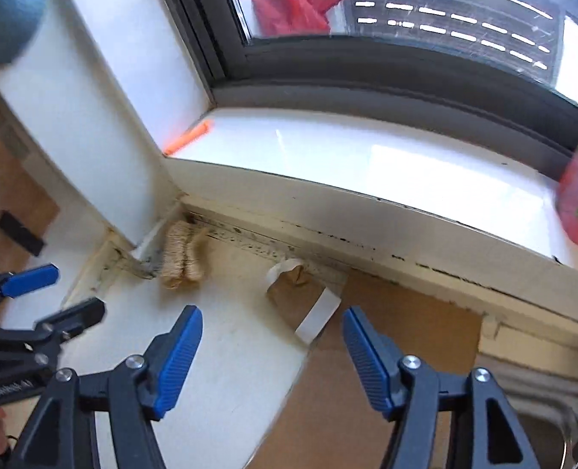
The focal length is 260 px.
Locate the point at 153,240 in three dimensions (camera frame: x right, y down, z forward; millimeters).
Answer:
(-184, 8, 323)

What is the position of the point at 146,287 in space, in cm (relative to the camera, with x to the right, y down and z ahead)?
(-19.9, 7.4, 32.5)

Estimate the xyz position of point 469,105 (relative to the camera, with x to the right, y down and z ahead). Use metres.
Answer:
(0.190, -0.134, 0.201)

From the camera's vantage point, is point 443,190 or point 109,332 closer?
point 443,190

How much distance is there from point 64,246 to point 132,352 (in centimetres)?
18.7

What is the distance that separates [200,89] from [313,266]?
0.281m

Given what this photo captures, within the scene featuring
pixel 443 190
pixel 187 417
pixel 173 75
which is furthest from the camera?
pixel 173 75

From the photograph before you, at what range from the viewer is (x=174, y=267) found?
283 mm

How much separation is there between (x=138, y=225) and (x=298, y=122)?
241 millimetres

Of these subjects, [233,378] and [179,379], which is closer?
[179,379]

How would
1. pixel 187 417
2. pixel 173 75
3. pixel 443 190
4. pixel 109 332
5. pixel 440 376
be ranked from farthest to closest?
pixel 109 332
pixel 173 75
pixel 187 417
pixel 443 190
pixel 440 376

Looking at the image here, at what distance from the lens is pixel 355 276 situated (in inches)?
10.52

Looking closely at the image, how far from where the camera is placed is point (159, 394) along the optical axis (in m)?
0.062

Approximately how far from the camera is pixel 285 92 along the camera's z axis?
0.281 m

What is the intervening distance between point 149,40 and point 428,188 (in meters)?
0.334

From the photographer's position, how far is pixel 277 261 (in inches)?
12.22

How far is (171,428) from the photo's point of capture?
210 mm

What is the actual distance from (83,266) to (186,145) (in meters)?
0.251

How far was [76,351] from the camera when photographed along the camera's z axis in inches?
10.98

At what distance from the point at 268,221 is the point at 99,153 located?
0.215 m

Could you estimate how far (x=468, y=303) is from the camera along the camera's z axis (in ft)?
0.722

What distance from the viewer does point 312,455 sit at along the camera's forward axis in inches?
6.86

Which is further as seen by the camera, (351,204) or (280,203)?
(280,203)
